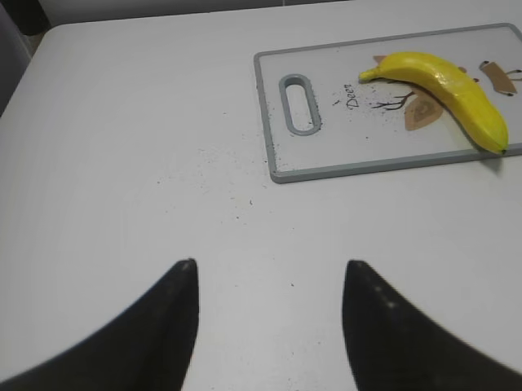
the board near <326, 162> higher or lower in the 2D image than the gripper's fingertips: higher
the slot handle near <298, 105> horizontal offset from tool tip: 4.0 cm right
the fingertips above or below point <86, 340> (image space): above
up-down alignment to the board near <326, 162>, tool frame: 5.8 cm down
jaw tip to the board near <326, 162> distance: 32.0 cm
